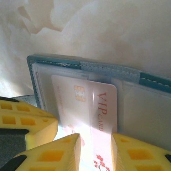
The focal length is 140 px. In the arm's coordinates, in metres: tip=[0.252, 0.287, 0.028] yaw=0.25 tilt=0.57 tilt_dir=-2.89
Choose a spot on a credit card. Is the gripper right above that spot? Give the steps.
Credit card: at (88, 103)
Spot straight below the gripper: (102, 132)
Offset right in the picture ≈ -0.011 m
Offset up in the picture ≈ 0.020 m
Picture right, in the arm's axes = (cos(yaw), sin(yaw)) = (cos(0.25), sin(0.25)) = (0.969, 0.247)
Picture up, in the arm's axes = (-sin(yaw), cos(yaw)) = (-0.247, 0.969)
Move = offset right · picture right + offset up · picture up = -0.011 · (0.969, 0.247) + 0.020 · (-0.247, 0.969) = (-0.016, 0.017) m
New position = tip + move = (0.252, 0.287) + (-0.016, 0.017) = (0.236, 0.304) m
Distance to move = √((-0.016)² + 0.017²) = 0.023 m
Lined up (within 0.02 m)? 0.023 ≥ 0.02, so no
